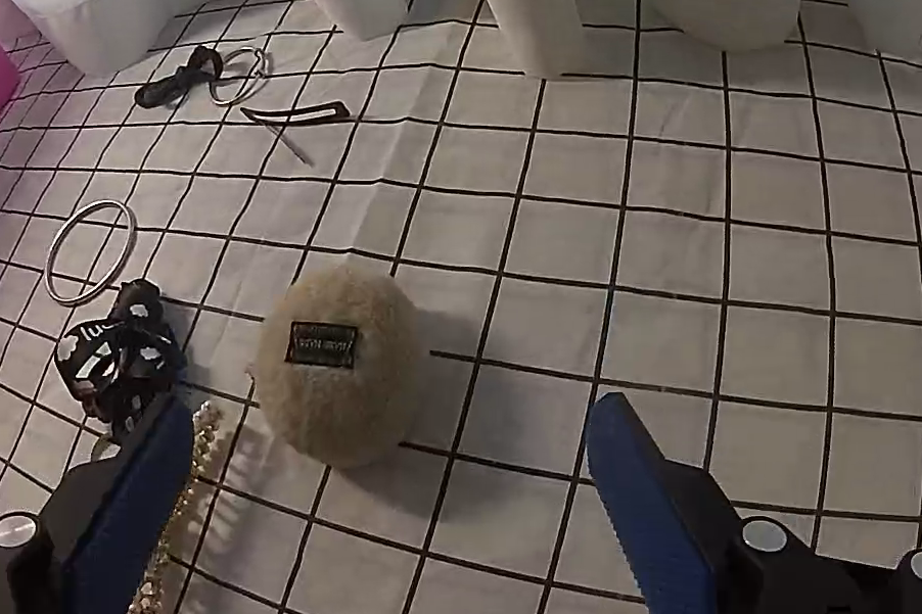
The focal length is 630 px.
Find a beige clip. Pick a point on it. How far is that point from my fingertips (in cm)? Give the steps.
Where the fingertips would meet: pixel (396, 426), depth: about 12.9 cm
Beige clip: pixel (339, 367), depth: about 21.6 cm
Ahead = object depth - fingertip depth = 21.6 - 12.9 = 8.7 cm
Right of the fingertips: about -1.9 cm
Down from the fingertips: about 0.3 cm
Distance = sqrt(ahead^2 + right^2 + down^2) = sqrt(8.7^2 + (-1.9)^2 + 0.3^2) = 8.9 cm
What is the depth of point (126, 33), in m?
0.427
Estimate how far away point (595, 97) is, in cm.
29.0
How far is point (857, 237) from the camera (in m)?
0.213
